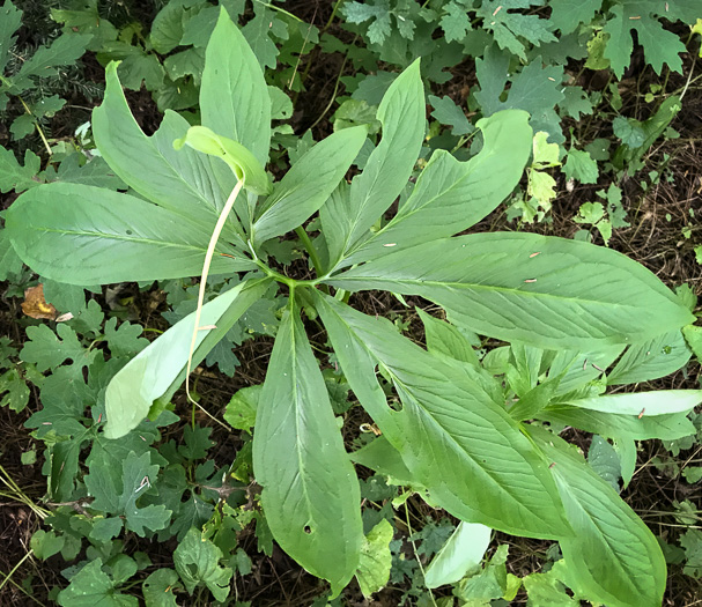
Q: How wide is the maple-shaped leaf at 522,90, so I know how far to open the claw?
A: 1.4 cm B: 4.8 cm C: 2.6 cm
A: B
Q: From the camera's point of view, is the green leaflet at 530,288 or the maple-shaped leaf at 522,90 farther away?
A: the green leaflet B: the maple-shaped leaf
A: B
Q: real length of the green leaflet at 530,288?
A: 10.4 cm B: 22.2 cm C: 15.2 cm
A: C
